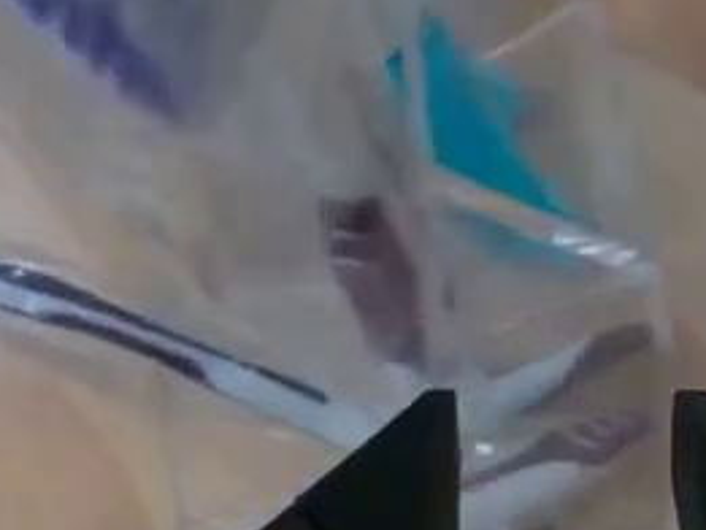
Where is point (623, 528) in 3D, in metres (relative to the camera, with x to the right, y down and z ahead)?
(0.056, 0.055, 0.176)

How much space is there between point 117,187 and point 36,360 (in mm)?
77

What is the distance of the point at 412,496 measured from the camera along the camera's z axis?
0.246ft

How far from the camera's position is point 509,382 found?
18.8 cm

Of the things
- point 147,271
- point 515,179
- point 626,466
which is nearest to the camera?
point 626,466

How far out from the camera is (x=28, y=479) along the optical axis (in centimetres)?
34.9

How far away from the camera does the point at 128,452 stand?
1.004 ft

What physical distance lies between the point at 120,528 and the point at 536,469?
0.169 metres

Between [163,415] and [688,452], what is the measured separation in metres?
0.226

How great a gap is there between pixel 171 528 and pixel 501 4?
18.6 centimetres

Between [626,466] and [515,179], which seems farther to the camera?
[515,179]

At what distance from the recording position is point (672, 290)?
17.8 centimetres

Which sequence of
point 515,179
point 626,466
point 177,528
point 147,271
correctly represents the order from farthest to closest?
1. point 147,271
2. point 177,528
3. point 515,179
4. point 626,466

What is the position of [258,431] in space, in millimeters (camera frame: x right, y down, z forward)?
(-26, 48, 263)

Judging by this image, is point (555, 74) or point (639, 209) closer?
point (639, 209)

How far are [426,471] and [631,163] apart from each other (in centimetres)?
13.0

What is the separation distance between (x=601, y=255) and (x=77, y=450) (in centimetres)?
21.7

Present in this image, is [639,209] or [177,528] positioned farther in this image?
[177,528]

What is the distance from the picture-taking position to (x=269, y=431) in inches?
10.20

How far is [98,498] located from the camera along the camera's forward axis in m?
0.314

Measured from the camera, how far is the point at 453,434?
0.095 meters

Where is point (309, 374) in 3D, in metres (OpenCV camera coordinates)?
(-0.011, 0.031, 0.250)

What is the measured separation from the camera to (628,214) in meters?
0.188
